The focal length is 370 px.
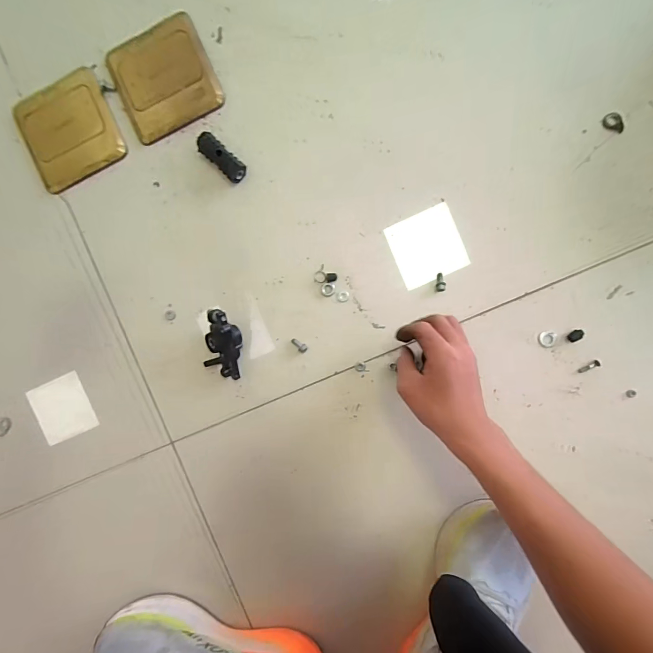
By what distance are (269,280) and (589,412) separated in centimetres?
41.1

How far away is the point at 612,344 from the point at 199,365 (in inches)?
19.27

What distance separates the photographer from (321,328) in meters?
0.457

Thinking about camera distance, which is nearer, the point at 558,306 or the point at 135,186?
the point at 558,306

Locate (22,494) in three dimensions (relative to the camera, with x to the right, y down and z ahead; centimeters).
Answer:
(-42.1, 23.4, 47.8)

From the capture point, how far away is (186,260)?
47.6 cm

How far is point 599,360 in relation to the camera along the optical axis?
0.431 meters

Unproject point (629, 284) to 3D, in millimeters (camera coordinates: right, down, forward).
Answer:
(344, -44, 439)

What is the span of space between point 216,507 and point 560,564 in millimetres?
374

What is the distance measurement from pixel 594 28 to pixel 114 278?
63.0 cm

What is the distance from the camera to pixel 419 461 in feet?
1.456

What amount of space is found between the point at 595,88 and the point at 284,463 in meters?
0.561

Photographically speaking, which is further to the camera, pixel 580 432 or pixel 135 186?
pixel 135 186

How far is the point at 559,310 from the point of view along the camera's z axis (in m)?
0.441

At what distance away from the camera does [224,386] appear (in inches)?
18.01

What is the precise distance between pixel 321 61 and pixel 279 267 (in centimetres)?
24.2

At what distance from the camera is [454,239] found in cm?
45.4

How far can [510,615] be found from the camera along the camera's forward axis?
13.85 inches

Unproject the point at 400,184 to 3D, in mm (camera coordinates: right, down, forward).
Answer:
(87, -163, 464)

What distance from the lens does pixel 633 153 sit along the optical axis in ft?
1.465
